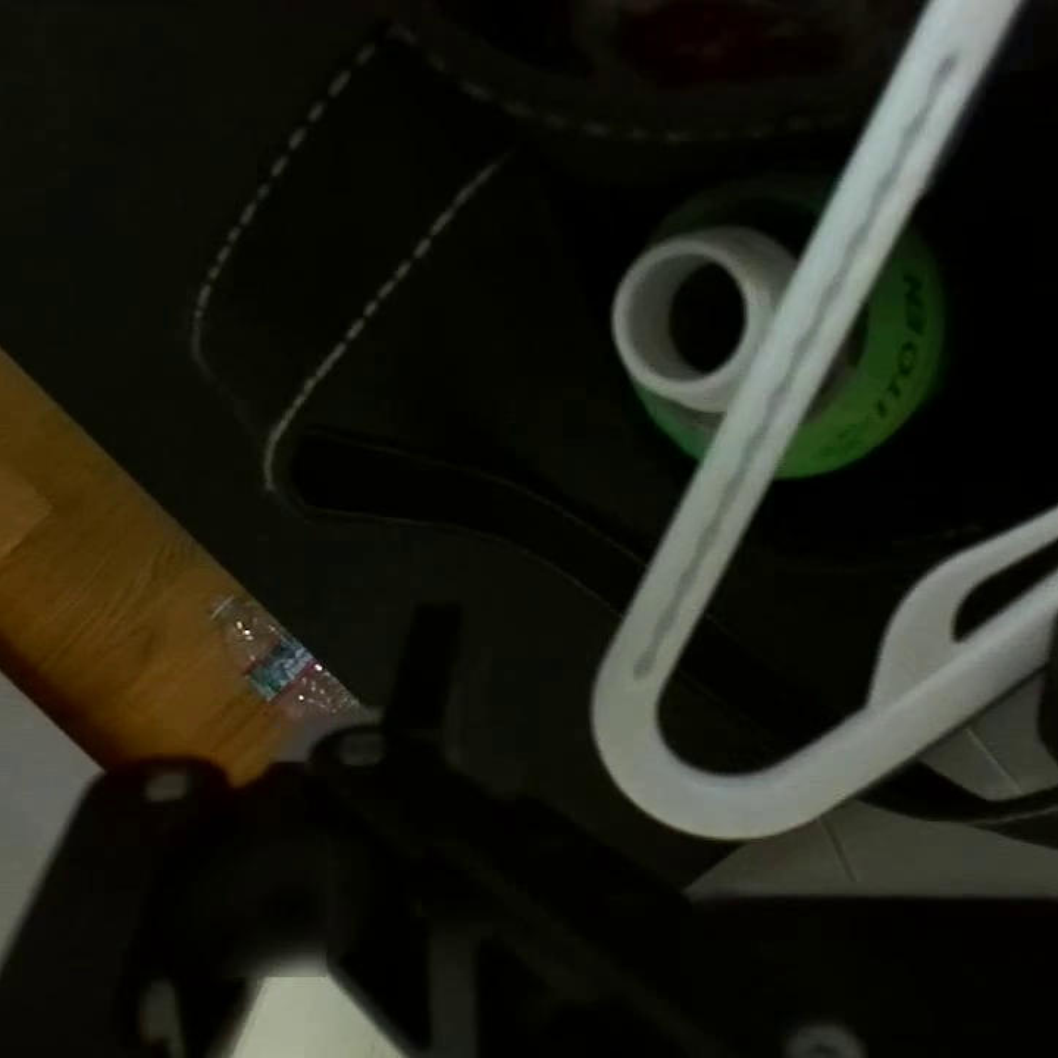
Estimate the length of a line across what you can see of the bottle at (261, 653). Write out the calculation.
Real size ≈ 14.0 cm
Opposite edges: (214, 607), (326, 715)
Size in the image = √((326 − 214)² + (715 − 607)²) = 156 px
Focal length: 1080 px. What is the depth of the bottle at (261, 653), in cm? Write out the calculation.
Depth = focal length × real size / size in the image = 1080 × 14.0 / 156 = 96.9 cm
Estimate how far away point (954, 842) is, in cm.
46.4
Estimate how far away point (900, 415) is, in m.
0.215
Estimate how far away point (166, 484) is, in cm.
46.8
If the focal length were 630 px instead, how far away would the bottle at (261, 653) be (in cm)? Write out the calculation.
Depth = focal length × real size / size in the image = 630 × 14.0 / 156 = 56.5 cm
